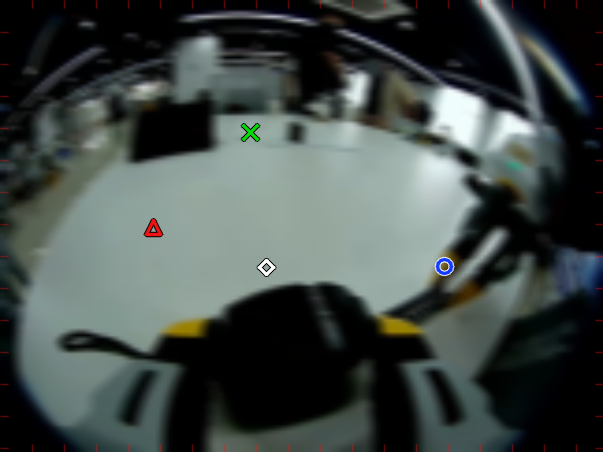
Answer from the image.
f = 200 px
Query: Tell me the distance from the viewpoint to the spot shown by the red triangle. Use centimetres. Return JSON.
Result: {"answer_cm": 20.3}
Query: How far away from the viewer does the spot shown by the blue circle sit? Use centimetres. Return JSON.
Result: {"answer_cm": 17.2}
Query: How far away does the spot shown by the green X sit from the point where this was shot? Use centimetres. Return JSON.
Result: {"answer_cm": 57.1}
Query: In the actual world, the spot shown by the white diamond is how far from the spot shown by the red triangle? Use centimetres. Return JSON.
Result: {"answer_cm": 15.7}
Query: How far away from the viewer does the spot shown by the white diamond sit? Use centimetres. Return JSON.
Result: {"answer_cm": 18.8}
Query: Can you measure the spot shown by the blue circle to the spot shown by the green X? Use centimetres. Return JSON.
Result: {"answer_cm": 61.5}
